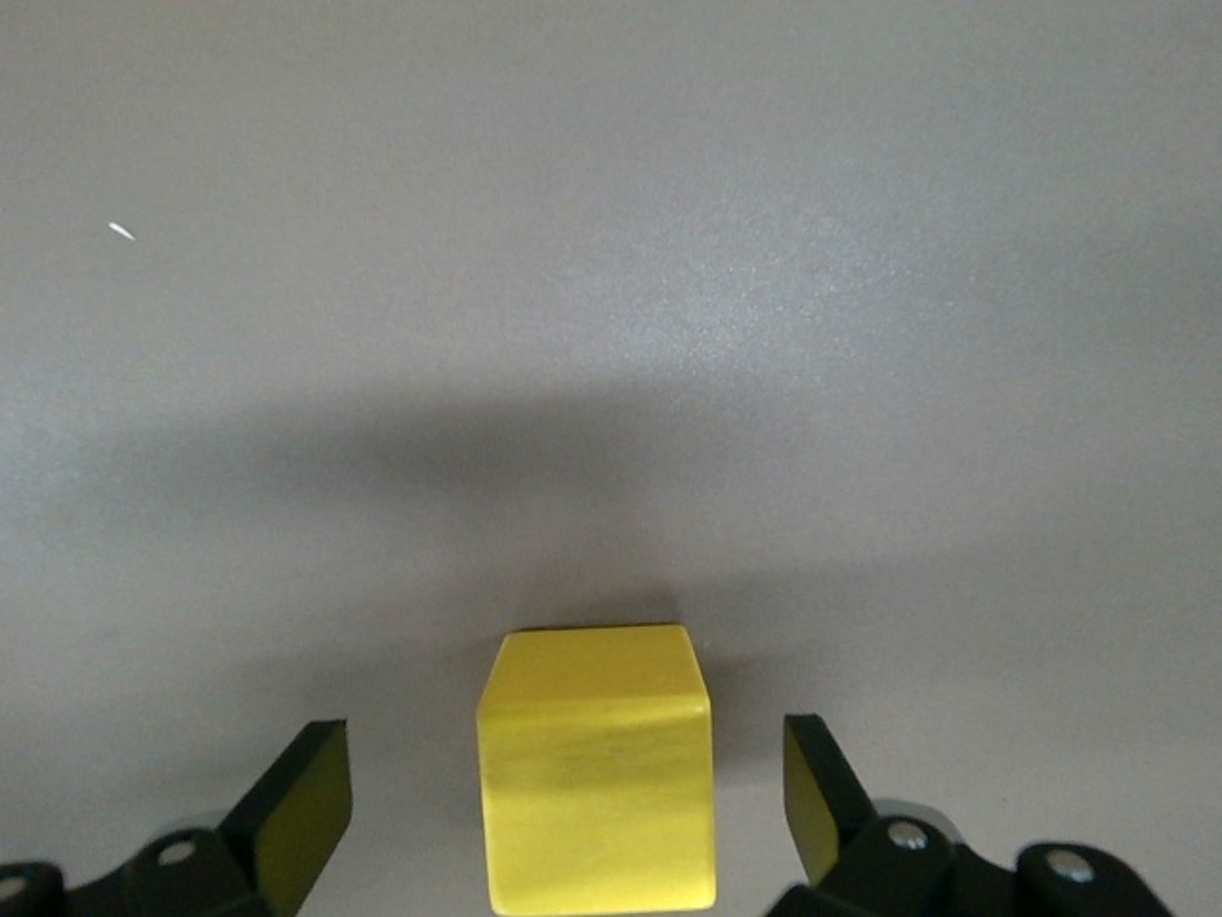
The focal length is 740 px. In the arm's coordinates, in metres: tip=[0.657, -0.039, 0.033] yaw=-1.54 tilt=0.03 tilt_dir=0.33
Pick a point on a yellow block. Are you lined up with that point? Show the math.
Yellow block: at (594, 767)
Spot straight below the gripper: (567, 730)
Gap right in the image: about 0.006 m
Gap up in the image: about -0.005 m
Image right, in the arm's axes = (cos(yaw), sin(yaw)) = (cos(-1.54), sin(-1.54)) = (0.031, -1.000)
Image up, in the arm's axes = (-sin(yaw), cos(yaw)) = (1.000, 0.031)
Move = gap right * image right + gap up * image up = 0.006 * (0.031, -1.000) + (-0.005) * (1.000, 0.031) = (-0.005, -0.006) m
Goal = tip + move = (0.657, -0.039) + (-0.005, -0.006) = (0.652, -0.045) m
Length of the move = sqrt((-0.005)^2 + (-0.006)^2) = 0.008 m
Lined up (within 0.02 m)? 0.008 < 0.02, so yes
